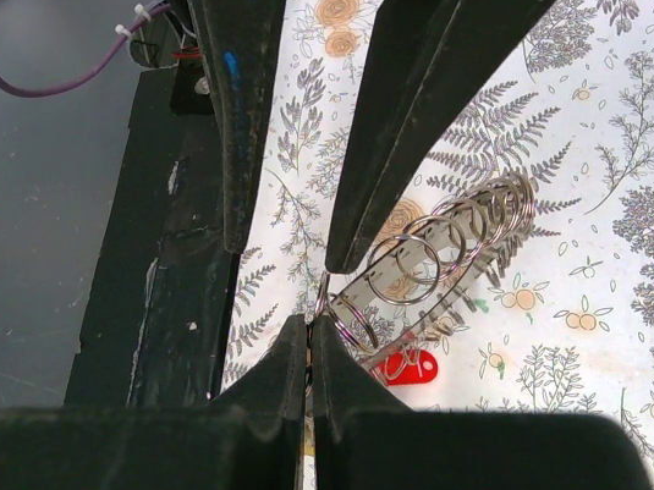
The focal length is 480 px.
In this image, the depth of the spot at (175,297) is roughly 36 centimeters.
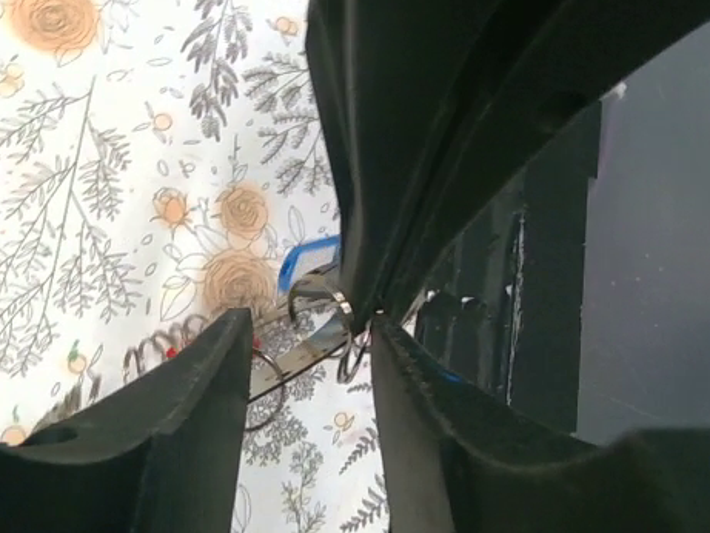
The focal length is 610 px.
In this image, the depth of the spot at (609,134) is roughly 46 centimeters.
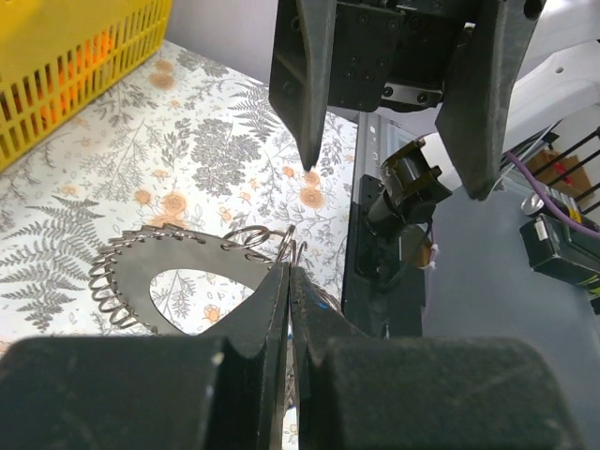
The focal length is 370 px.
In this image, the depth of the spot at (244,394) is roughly 4 centimeters.
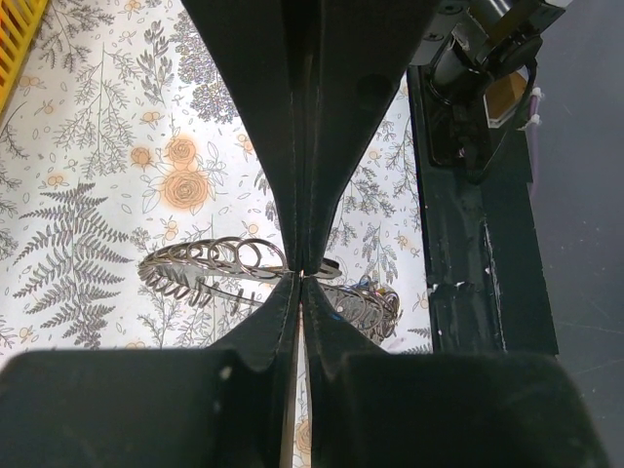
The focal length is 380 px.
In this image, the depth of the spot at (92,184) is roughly 36 centimeters.
